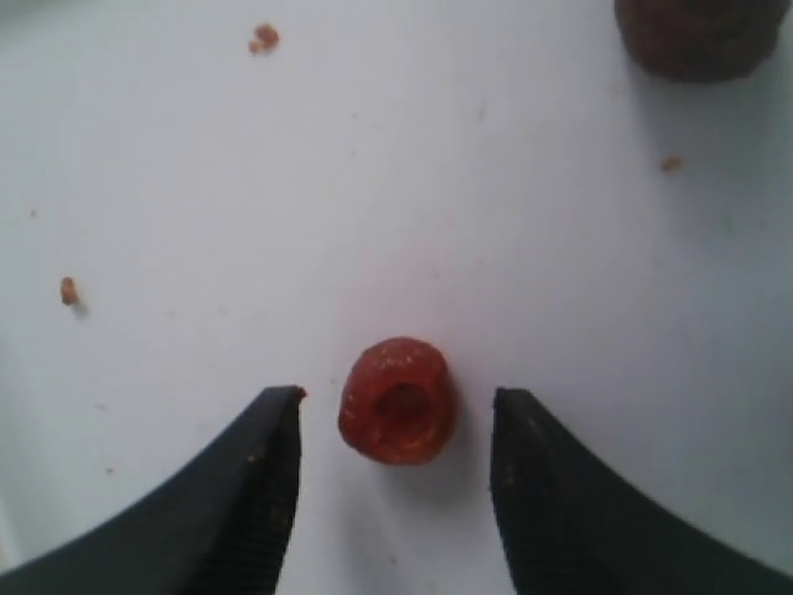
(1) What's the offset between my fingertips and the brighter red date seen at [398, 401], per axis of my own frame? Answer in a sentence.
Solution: The end effector reaches the brighter red date seen at [398, 401] with its fingertips after moving 1 mm left, 4 mm up and 4 mm forward.
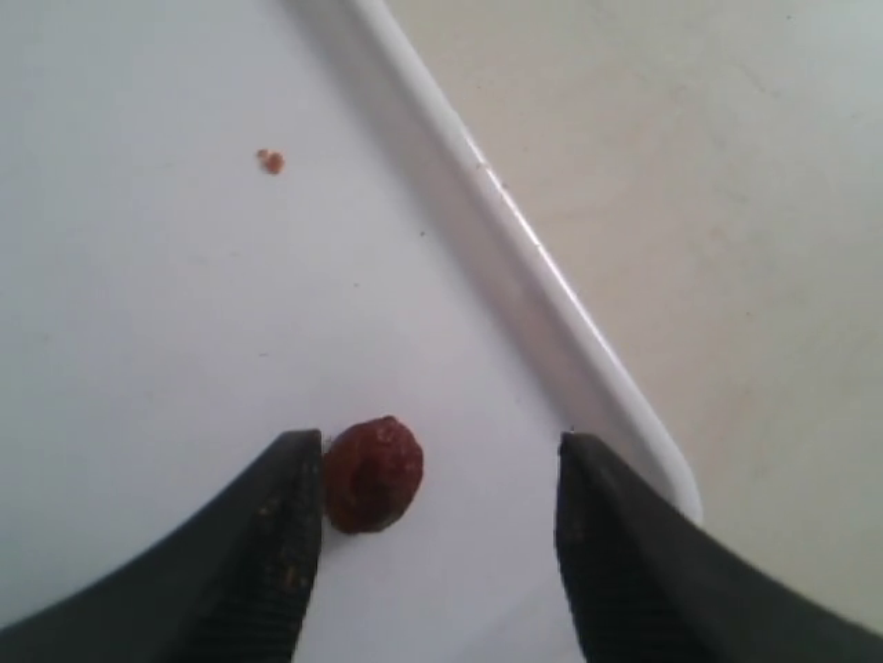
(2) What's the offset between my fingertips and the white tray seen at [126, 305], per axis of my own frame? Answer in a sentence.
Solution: The end effector reaches the white tray seen at [126, 305] with its fingertips after moving 77 mm left, 13 mm up and 52 mm forward.
